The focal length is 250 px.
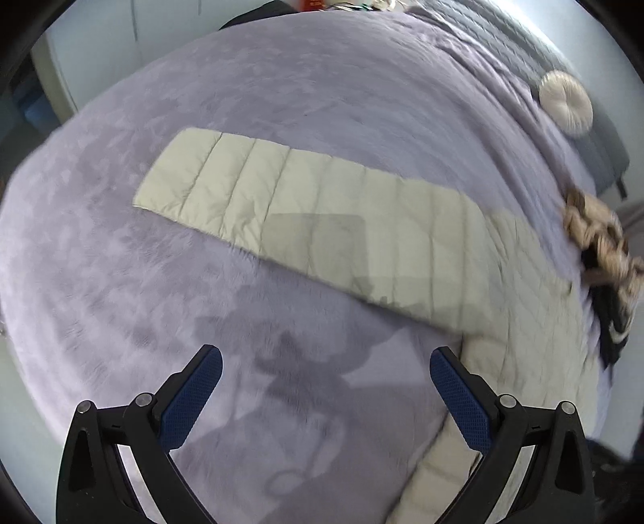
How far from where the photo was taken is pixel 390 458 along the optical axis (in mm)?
188

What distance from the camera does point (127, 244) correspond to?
17.9 centimetres

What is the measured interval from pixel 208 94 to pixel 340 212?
0.261 m

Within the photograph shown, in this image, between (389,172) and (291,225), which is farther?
(389,172)

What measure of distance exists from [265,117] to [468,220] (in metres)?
0.283

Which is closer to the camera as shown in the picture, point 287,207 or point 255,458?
point 255,458

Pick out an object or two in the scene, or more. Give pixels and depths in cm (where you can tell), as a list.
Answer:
- lilac bedspread (120, 306): 16.3 cm
- round white cushion (565, 100)

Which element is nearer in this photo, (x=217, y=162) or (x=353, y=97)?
(x=217, y=162)

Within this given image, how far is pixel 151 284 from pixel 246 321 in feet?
0.299

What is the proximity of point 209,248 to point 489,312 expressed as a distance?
0.999 ft

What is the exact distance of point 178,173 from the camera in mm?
210

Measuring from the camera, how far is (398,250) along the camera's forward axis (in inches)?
9.73

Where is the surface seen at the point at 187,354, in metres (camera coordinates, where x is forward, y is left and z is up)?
(0.171, 0.108, -0.064)

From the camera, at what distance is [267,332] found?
0.198 meters

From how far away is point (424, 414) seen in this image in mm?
213

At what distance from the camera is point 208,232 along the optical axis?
206 mm

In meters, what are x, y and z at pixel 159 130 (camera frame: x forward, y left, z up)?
(0.221, 0.201, 0.176)

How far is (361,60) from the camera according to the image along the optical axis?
1.279 feet
